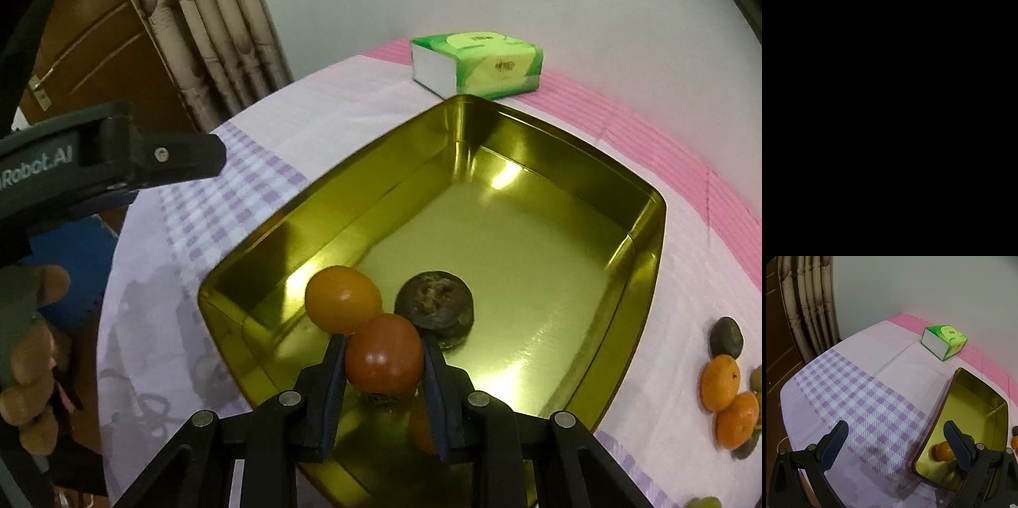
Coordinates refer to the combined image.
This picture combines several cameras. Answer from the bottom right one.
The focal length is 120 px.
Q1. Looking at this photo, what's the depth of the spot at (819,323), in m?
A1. Roughly 0.768 m from the viewpoint.

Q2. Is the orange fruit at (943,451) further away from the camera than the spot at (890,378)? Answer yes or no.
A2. No.

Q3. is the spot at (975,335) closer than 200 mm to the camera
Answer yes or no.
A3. No.

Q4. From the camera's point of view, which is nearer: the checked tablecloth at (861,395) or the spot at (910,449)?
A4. Pretty sure it's the spot at (910,449).

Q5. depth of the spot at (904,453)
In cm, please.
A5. Its depth is about 17.0 cm.

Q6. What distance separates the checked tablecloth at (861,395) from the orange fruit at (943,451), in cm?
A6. That's roughly 17.8 cm.

